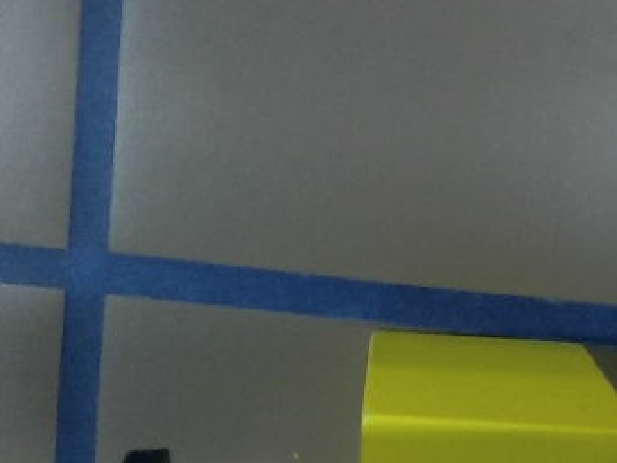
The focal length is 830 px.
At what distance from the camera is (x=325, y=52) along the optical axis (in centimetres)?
19.0

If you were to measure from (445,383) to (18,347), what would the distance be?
108mm

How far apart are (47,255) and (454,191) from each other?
0.326 feet

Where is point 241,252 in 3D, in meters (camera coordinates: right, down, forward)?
(-0.016, 0.005, 0.201)

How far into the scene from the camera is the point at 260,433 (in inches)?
8.19

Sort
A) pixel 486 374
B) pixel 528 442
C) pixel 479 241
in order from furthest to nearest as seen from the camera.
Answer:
pixel 479 241
pixel 486 374
pixel 528 442

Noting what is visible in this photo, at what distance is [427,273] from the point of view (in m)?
0.196

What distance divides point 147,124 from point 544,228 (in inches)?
3.79

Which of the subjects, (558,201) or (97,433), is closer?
(558,201)

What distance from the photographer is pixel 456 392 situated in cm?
16.3

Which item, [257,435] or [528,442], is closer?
[528,442]

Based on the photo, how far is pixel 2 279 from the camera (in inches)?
8.23

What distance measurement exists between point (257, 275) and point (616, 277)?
0.084m

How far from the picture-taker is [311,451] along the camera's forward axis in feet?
0.680

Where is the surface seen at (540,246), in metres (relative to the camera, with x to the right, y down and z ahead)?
(0.054, 0.004, 0.192)

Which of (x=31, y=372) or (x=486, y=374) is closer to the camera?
(x=486, y=374)

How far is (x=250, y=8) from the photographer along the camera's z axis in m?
0.191

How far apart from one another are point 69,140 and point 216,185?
0.037m

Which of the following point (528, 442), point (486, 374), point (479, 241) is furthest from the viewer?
point (479, 241)

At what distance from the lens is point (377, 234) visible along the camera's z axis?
19.6 centimetres

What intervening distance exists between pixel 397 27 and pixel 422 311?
67 mm

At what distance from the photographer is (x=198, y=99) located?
7.71 inches

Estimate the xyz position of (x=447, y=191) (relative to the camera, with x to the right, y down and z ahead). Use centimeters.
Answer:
(3.2, -0.9, 19.2)
